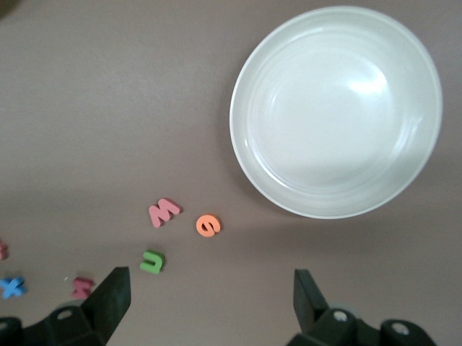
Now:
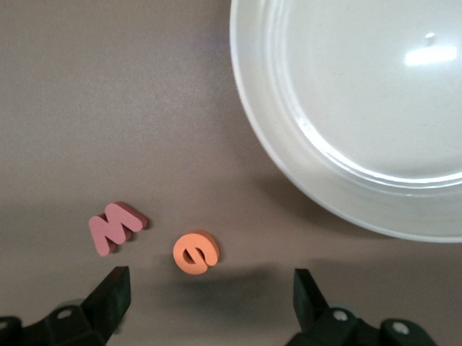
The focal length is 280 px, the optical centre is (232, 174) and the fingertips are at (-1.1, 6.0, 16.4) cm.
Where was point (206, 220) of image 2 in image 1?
[213, 207]
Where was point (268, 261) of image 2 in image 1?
[246, 229]
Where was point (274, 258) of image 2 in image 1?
[249, 227]
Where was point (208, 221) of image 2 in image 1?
[214, 208]
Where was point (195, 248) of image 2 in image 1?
[208, 223]
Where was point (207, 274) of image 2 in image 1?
[214, 236]
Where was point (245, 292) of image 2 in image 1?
[234, 245]
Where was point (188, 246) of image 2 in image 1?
[204, 221]
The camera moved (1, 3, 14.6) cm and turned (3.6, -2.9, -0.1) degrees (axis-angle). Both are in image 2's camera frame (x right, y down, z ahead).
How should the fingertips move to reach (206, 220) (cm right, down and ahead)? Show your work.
In image 1: (213, 207)
Lens distortion: small, but the shift is too small to rely on once the turn is undone
Estimated depth ≈ 17.1 cm
Right of the camera = (x − centre x) × depth / focal length = (206 − 232) × 17.1 / 280 = -1.6 cm
Down from the camera = (y − centre y) × depth / focal length = (220 − 174) × 17.1 / 280 = 2.8 cm
From the fingertips = (right, down, depth) − fingertips = (-1.6, 2.8, 17.1) − (-1.1, 6.0, 16.4) = (-0.5, -3.2, 0.7) cm
Would the fingertips close on that exact spot? no
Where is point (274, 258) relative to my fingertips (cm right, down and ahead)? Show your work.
In image 1: (249, 227)
Lens distortion: small
Without the rotation = (249, 227) rotated by (-3.6, 2.9, 0.1) degrees = (264, 246)
Shift in y = 246 − 258 = -12 px
Pixels from centre = 246 − 174 = 72 px
Depth = (focal length × move down − pixels from centre × move ahead) / shift = (280 × 3 − 72 × 14.6) / (-12) = (840 − 1051.2) / (-12) = -211.2 / (-12) = 17.6 cm
Right of the camera = (x − centre x) × depth / focal length = (274 − 232) × 17.6 / 280 = 2.6 cm
Down from the camera = (y − centre y) × depth / focal length = (258 − 174) × 17.6 / 280 = 5.3 cm
From the fingertips = (right, down, depth) − fingertips = (2.6, 5.3, 17.6) − (-1.1, 6.0, 16.4) = (3.7, -0.7, 1.2) cm
Would the fingertips close on that exact spot? maybe
